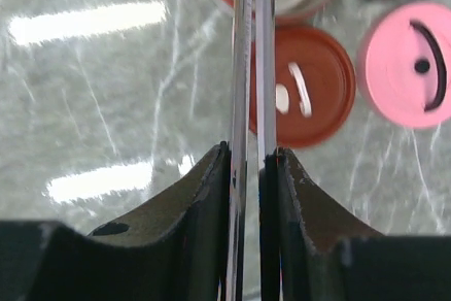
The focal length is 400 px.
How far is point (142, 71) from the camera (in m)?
0.35
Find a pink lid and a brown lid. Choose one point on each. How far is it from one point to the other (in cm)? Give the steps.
Pink lid: at (419, 62), depth ≈ 39.1 cm
Brown lid: at (316, 78), depth ≈ 37.2 cm
Gap across the image ≈ 10.4 cm
Depth gap = 39.1 - 37.2 = 1.9 cm
Straight-line distance = sqrt(gap across the image^2 + depth gap^2) = sqrt(10.4^2 + 1.9^2) = 10.6 cm
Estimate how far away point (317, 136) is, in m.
0.38
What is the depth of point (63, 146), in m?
0.35
